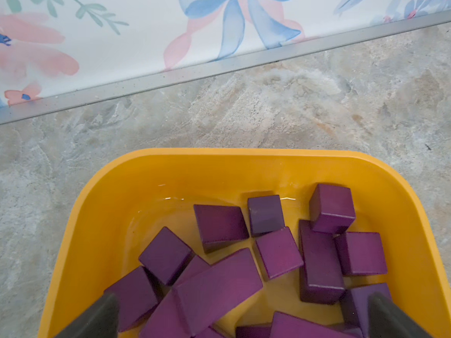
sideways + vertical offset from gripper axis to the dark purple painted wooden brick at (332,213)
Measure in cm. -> Shift 7.2 cm to the right and 4.7 cm down.
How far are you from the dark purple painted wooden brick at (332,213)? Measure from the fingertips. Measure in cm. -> The gap is 13.6 cm.
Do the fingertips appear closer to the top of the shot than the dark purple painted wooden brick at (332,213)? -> No.
